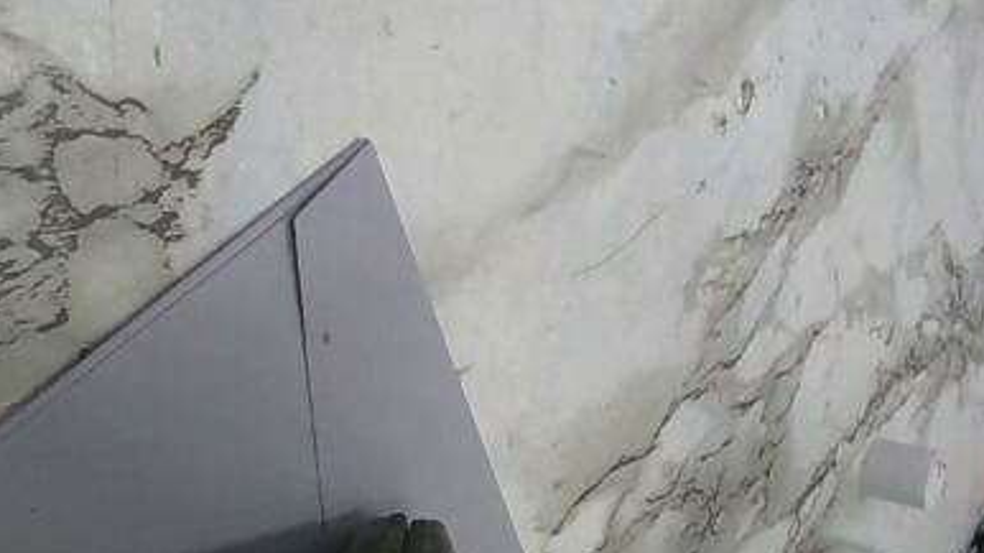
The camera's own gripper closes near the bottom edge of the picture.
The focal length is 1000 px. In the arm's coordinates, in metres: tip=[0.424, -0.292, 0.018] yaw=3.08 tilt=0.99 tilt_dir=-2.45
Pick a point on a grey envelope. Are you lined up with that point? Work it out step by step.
Grey envelope: at (108, 531)
Where the gripper would land if lowered vertically: (375, 531)
Offset right in the image ≈ -0.044 m
Offset up in the image ≈ 0.013 m
Image right, in the arm's axes = (cos(yaw), sin(yaw)) = (cos(3.08), sin(3.08)) = (-0.998, 0.062)
Image up, in the arm's axes = (-sin(yaw), cos(yaw)) = (-0.062, -0.998)
Move = offset right × image right + offset up × image up = -0.044 × (-0.998, 0.062) + 0.013 × (-0.062, -0.998) = (0.043, -0.016) m
Target = tip + move = (0.424, -0.292) + (0.043, -0.016) = (0.467, -0.308) m
Distance to move = √(0.043² + (-0.016)²) = 0.046 m
Lined up (within 0.02 m)? 0.046 ≥ 0.02, so no
